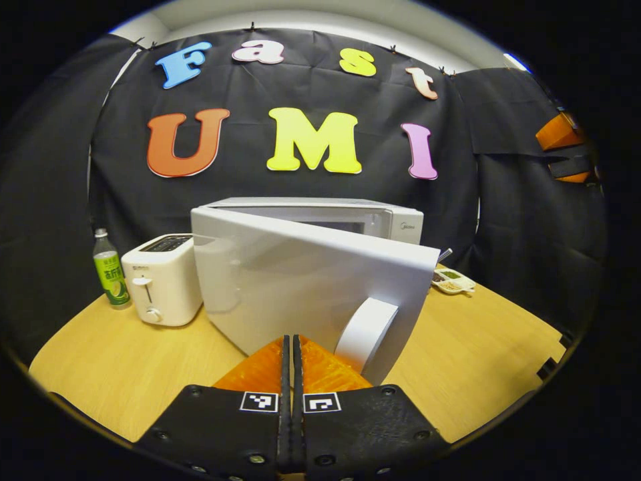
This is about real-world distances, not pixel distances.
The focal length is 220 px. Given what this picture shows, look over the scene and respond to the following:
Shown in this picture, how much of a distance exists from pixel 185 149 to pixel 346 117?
60.9 centimetres

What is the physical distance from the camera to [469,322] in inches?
14.46

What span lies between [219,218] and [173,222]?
50.9 centimetres

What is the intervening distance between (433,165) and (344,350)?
0.965 metres

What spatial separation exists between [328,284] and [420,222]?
11.47 inches

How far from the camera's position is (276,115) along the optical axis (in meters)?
0.634

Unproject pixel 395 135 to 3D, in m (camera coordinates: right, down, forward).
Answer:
(0.326, -0.497, 0.758)

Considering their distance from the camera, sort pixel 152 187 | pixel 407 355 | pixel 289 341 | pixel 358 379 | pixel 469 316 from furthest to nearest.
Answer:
pixel 152 187, pixel 469 316, pixel 407 355, pixel 289 341, pixel 358 379

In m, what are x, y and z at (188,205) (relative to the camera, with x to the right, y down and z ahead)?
(-0.424, -0.133, 0.589)

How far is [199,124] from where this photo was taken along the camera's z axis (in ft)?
1.782

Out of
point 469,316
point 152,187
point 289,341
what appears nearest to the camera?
point 289,341

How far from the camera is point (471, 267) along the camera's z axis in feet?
3.057

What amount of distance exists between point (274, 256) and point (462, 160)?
1.118 meters

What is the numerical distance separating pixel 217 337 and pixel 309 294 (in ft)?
0.865

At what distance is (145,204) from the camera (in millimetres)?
528

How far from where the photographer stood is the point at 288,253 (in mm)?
165

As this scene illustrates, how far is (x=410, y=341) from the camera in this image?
32.7 cm

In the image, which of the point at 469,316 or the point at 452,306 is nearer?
the point at 469,316

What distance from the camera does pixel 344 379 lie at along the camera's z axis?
8.4 cm

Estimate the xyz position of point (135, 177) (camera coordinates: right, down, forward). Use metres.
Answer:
(-0.619, -0.252, 0.489)

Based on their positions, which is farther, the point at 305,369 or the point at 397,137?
the point at 397,137

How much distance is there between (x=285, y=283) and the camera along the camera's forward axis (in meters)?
0.172

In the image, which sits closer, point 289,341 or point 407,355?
point 289,341
